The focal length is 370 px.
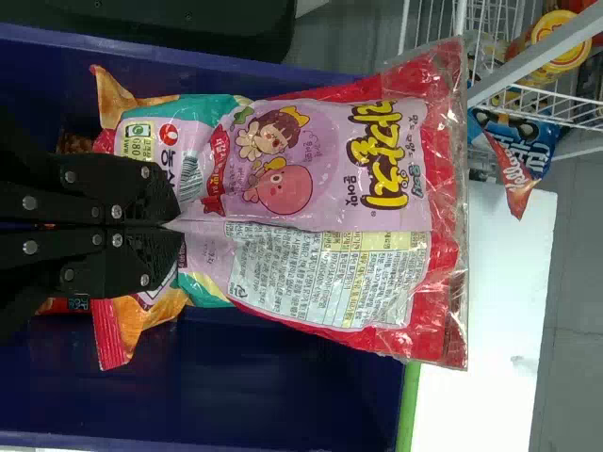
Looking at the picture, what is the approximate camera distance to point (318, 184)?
0.134 metres

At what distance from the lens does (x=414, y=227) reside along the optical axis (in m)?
0.134

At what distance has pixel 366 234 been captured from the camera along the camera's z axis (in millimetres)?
132

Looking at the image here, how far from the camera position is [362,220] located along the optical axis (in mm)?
132

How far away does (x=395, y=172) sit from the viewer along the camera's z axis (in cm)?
13.5

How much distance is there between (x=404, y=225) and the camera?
13.4 centimetres

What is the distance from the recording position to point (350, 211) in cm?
13.2

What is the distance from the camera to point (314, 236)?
131 millimetres

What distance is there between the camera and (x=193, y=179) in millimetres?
156
